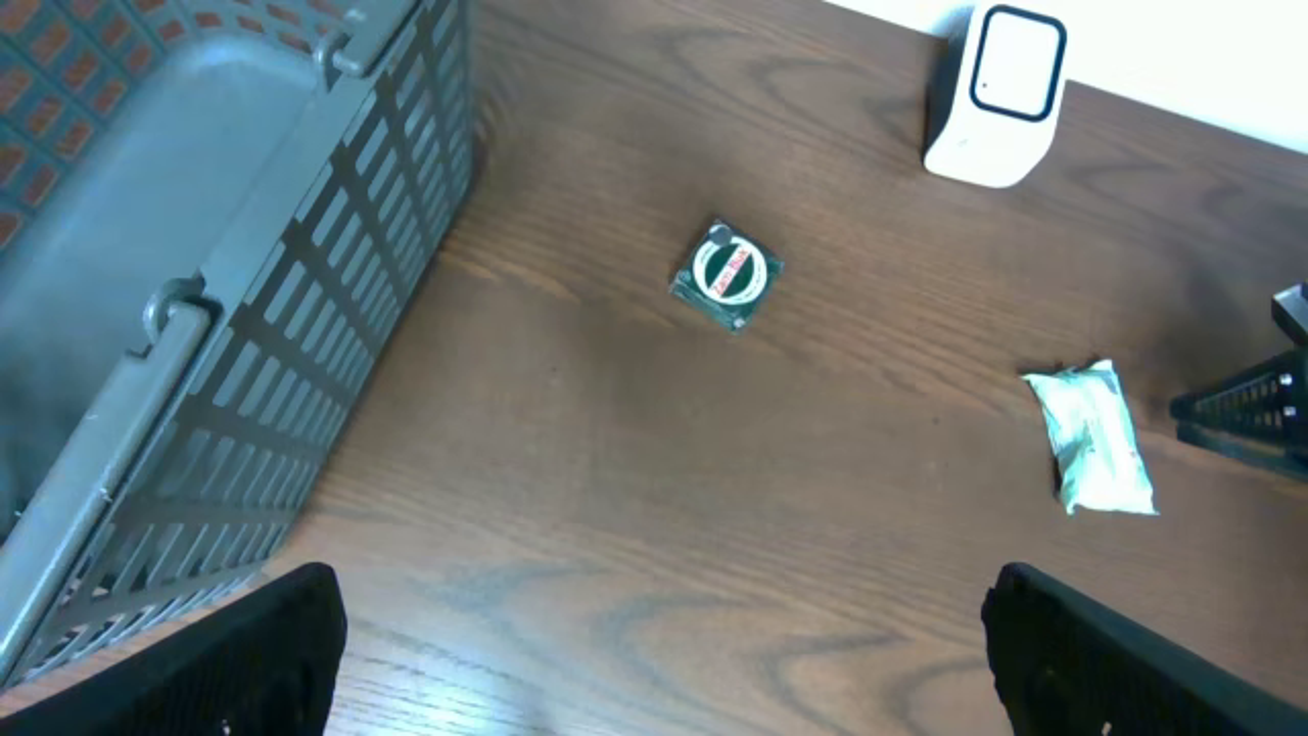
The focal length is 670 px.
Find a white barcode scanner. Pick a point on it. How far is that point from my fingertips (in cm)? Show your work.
Where the fingertips would meet: pixel (651, 604), depth: about 9.5 cm
White barcode scanner: pixel (1002, 72), depth: about 51.4 cm
Forward = object depth - fingertip depth = 51.4 - 9.5 = 41.9 cm
Right of the fingertips: about 26.9 cm
Down from the fingertips: about -26.5 cm
Distance = sqrt(forward^2 + right^2 + down^2) = sqrt(41.9^2 + 26.9^2 + (-26.5)^2) = 56.4 cm
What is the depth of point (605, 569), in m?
0.453
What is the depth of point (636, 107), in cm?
54.6
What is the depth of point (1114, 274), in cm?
57.3
